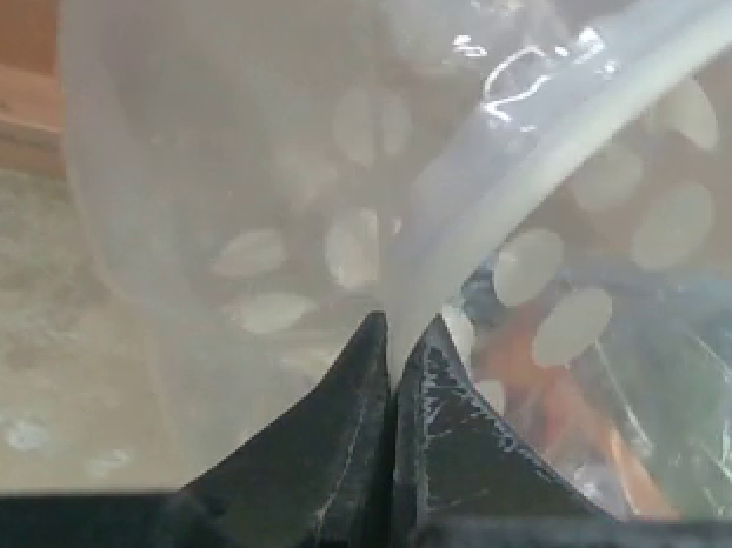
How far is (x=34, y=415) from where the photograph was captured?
426 millimetres

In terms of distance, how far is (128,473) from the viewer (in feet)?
1.418

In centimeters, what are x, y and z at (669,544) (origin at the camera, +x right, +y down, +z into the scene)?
(1.1, 0.9, 3.2)

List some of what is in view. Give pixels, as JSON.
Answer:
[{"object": "zip-top bag", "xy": [278, 74]}]

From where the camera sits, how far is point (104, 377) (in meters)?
0.446

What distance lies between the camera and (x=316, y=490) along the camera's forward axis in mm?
81

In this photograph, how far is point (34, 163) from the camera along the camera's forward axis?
46.4cm

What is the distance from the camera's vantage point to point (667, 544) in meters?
0.032

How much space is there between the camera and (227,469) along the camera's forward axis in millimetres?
88

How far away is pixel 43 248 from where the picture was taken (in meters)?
0.460
